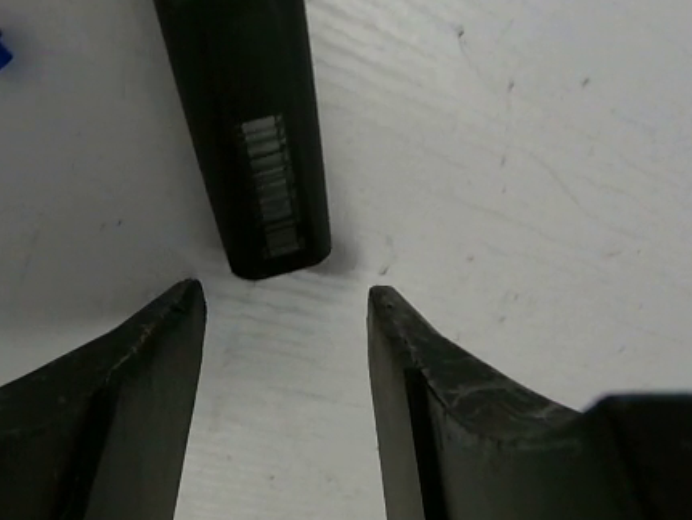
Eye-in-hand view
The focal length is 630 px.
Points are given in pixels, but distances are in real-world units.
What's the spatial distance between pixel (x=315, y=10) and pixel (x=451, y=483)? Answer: 9.6cm
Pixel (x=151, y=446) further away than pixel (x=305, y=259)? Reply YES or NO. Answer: NO
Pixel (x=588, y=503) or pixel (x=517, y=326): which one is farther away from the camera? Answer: Pixel (x=517, y=326)
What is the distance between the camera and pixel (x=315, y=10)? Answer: 12.6cm
